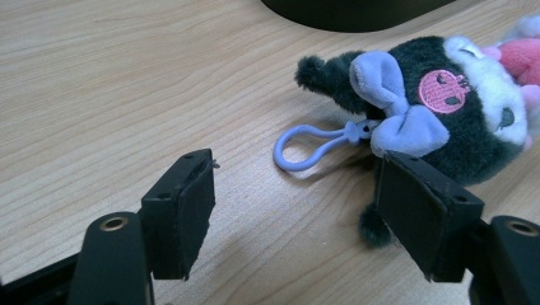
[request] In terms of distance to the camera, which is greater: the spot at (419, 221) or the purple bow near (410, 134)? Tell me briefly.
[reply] Looks like the purple bow near (410, 134).
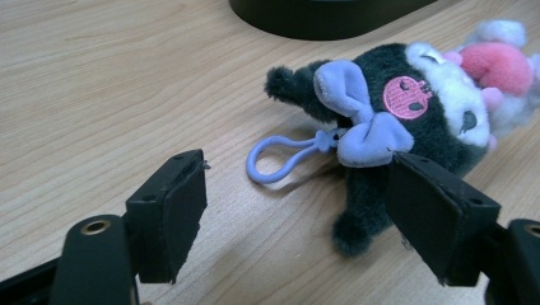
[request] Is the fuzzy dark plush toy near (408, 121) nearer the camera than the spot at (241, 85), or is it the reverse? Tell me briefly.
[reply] The fuzzy dark plush toy near (408, 121).
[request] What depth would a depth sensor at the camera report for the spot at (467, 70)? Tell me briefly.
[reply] Maybe 12.8 cm.
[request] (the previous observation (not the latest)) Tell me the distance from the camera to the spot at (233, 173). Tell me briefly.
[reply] Roughly 14.0 cm.
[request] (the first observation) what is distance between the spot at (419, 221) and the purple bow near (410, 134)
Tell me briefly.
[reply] The distance is about 4.5 cm.
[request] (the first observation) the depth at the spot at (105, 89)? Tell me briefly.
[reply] Roughly 17.1 cm from the viewpoint.
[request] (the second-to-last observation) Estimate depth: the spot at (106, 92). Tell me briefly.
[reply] The camera is 17.0 cm from the spot at (106, 92).
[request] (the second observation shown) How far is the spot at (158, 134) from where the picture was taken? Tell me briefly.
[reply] It's 15.8 cm away.
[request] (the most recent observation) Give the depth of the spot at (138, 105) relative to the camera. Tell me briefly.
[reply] Looks like 17.0 cm.
